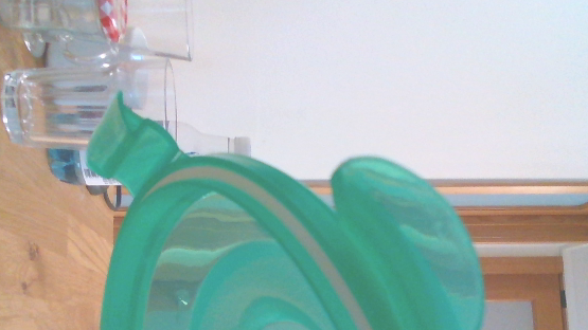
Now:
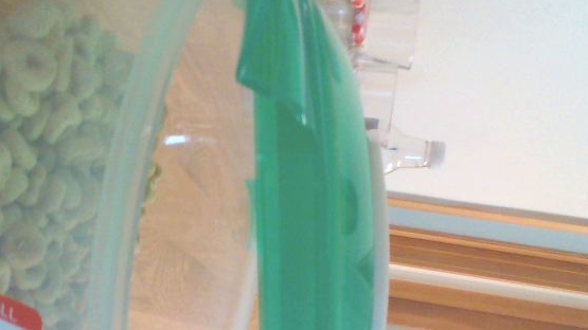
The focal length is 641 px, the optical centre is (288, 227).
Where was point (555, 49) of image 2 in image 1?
[348, 20]
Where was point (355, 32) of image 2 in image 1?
[105, 26]
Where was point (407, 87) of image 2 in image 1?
[204, 75]
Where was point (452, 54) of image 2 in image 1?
[243, 35]
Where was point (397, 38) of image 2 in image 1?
[169, 25]
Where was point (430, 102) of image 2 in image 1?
[233, 88]
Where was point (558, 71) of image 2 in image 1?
[356, 43]
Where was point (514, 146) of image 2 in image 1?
[330, 124]
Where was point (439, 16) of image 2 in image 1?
out of view
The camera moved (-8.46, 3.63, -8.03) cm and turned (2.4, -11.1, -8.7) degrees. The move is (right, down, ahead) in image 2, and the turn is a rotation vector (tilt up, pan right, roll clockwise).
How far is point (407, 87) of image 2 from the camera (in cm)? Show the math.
Same point in image 1: (204, 75)
Lens distortion: small
With the camera's turn undone = (204, 75) rotated by (-2.4, 11.1, 8.7) degrees = (350, 102)
Shift in x = 350 − 407 = -57 px
Pixels from centre = 350 − 288 = 62 px
Depth = (focal length × move right − pixels from centre × move ahead) ÷ shift = (641 × (-8.46) − 62 × (-8.03)) ÷ (-57) = (-5422.86 − (-497.86)) ÷ (-57) = -4925 ÷ (-57) = 86.4 cm
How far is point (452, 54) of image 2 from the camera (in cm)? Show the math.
Same point in image 1: (243, 35)
Lens distortion: small
With the camera's turn undone = (243, 35) rotated by (-2.4, 11.1, 8.7) degrees = (395, 67)
Shift in x = 395 − 452 = -57 px
Pixels from centre = 395 − 288 = 107 px
Depth = (focal length × move right − pixels from centre × move ahead) ÷ shift = (641 × (-8.46) − 107 × (-8.03)) ÷ (-57) = (-5422.86 − (-859.21)) ÷ (-57) = -4563.65 ÷ (-57) = 80.1 cm
